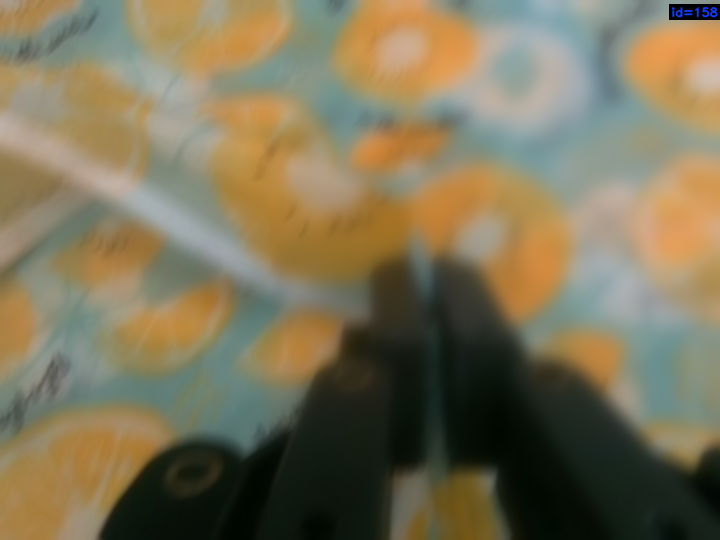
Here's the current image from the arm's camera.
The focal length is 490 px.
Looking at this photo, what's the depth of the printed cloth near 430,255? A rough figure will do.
The depth is 115 millimetres.

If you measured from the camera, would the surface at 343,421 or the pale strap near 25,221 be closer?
Closer: the surface at 343,421

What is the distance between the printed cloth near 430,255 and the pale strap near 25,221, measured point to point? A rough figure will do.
It's about 106 millimetres.

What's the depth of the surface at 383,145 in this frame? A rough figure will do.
Approximately 146 millimetres.

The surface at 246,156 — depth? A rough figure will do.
It's 114 millimetres away.

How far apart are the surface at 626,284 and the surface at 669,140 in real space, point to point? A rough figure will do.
Roughly 48 millimetres in a straight line.

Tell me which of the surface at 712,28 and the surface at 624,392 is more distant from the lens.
Looks like the surface at 712,28.

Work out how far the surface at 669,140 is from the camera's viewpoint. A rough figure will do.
Depth: 138 millimetres.

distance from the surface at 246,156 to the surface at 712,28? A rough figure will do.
Just about 152 millimetres.

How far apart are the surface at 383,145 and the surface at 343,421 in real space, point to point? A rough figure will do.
Estimated: 102 millimetres.

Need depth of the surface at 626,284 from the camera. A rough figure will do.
About 124 millimetres from the camera.

